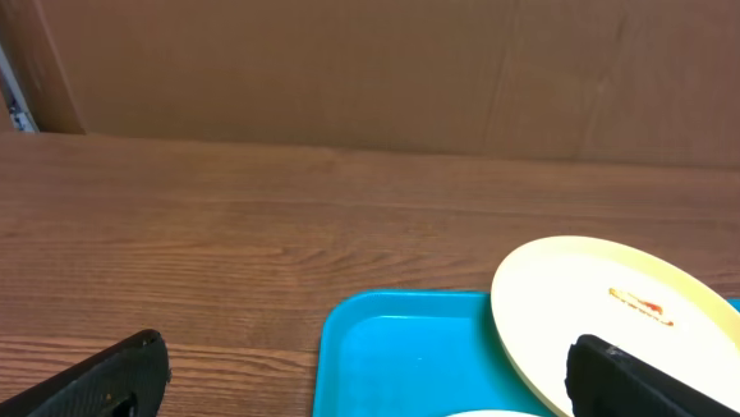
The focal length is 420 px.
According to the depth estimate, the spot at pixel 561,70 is 553 millimetres from the camera.
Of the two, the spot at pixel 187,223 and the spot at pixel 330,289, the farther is the spot at pixel 187,223.
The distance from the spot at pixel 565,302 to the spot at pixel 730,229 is 303 millimetres.
